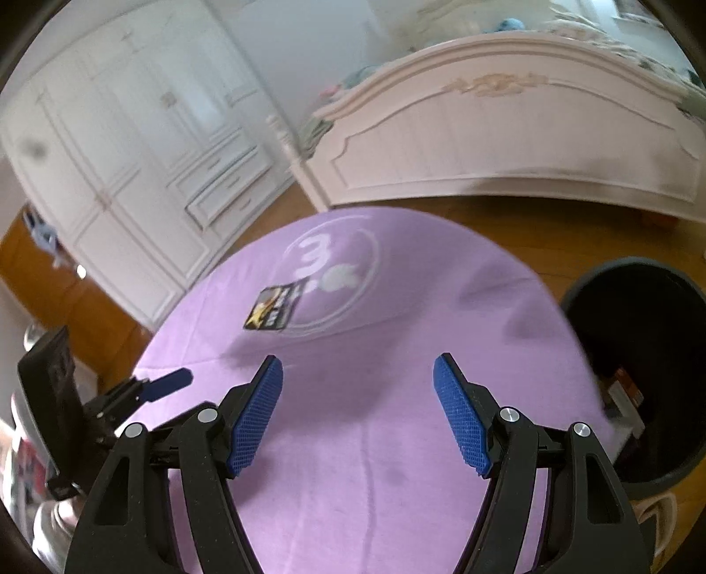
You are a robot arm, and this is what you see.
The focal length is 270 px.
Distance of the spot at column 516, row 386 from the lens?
11.9 cm

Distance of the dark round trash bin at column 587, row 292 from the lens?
23.8 cm

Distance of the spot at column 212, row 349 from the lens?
27.6 cm

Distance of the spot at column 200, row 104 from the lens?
157.7 cm

